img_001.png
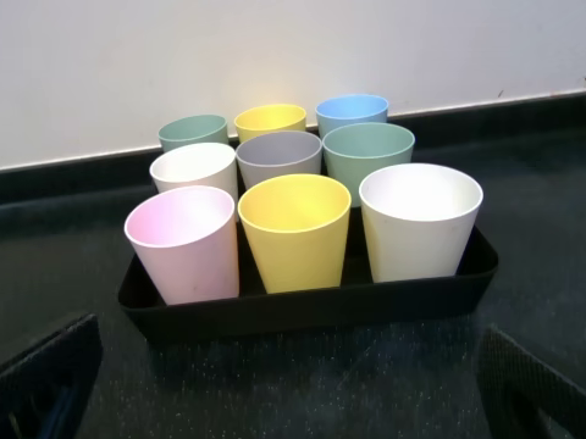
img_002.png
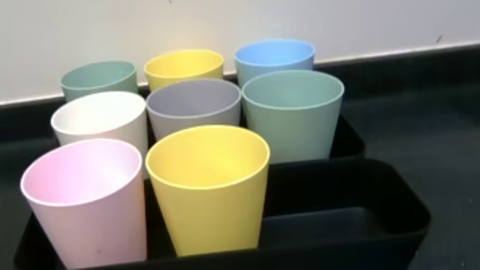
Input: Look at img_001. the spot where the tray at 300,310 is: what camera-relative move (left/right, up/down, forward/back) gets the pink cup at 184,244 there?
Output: right by 7.3 cm, down by 4.6 cm and forward by 2.7 cm
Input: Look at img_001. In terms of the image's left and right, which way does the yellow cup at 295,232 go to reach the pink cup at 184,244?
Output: left
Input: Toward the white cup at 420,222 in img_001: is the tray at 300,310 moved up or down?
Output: up
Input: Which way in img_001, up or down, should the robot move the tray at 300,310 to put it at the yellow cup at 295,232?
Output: up
